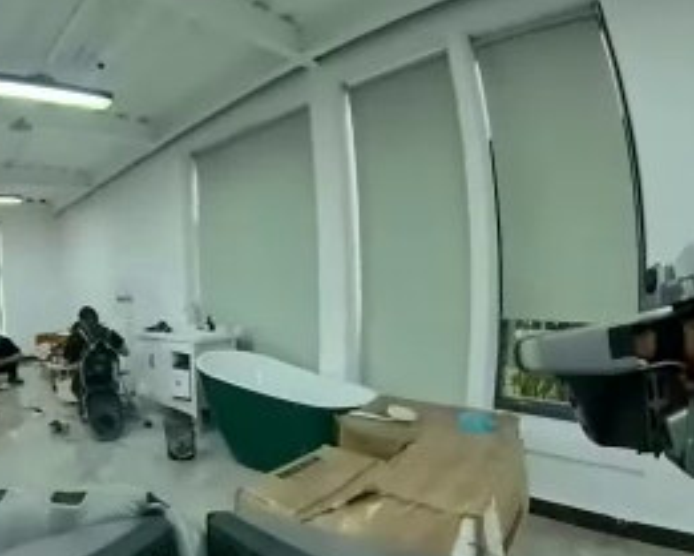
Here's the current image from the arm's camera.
Measured in 3D, the distance from point x=461, y=62 to point x=347, y=235 is 1.25 m.
Along the camera's viewing axis, point x=437, y=46 is 2.39 m out.
Of point x=160, y=129 and point x=347, y=235, the more remote from the camera is point x=160, y=129.
The camera sees point x=41, y=27 at a depth of 1.78 m.
Point x=410, y=283 is at a depth of 2.62 m.
Out of point x=461, y=62 and point x=163, y=200, the one further from the camera is point x=163, y=200.
